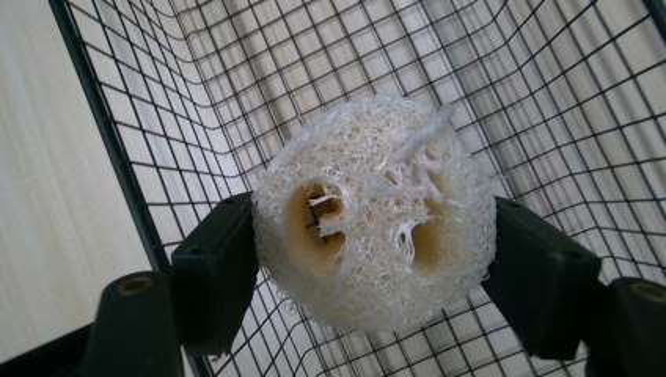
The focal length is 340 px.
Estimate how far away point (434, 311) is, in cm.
7.6
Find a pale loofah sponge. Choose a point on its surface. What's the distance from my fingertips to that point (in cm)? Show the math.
Where the fingertips would meet: pixel (359, 208), depth ≈ 11.2 cm
Pale loofah sponge: pixel (376, 203), depth ≈ 7.3 cm
Ahead = object depth − fingertip depth = 7.3 − 11.2 = -3.9 cm
Right of the fingertips ≈ 0.0 cm
Down from the fingertips ≈ -0.3 cm
Distance = √(ahead² + right² + down²) = √((-3.9)² + 0.0² + (-0.3)²) = 3.9 cm
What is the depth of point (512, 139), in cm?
16.0
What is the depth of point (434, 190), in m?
0.072
